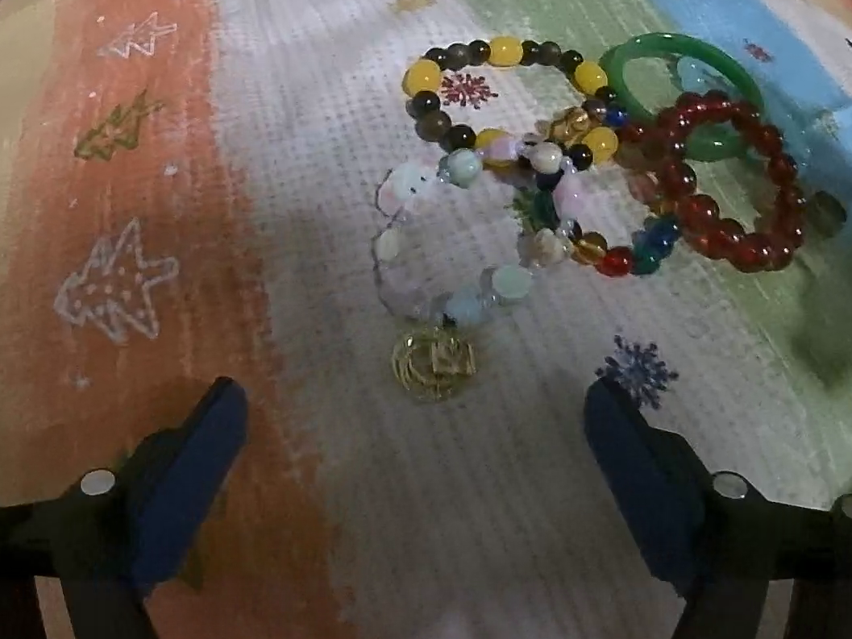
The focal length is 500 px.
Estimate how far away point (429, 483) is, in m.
0.11
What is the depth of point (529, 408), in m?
0.12
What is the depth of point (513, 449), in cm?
11.2
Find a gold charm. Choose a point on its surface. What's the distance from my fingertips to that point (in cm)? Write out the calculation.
Where the fingertips would meet: at (414, 384), depth ≈ 13.1 cm
Gold charm: at (432, 362), depth ≈ 12.4 cm
Forward = object depth − fingertip depth = 12.4 − 13.1 = -0.7 cm
Right of the fingertips ≈ 0.4 cm
Down from the fingertips ≈ -0.8 cm
Distance = √(forward² + right² + down²) = √((-0.7)² + 0.4² + (-0.8)²) = 1.1 cm
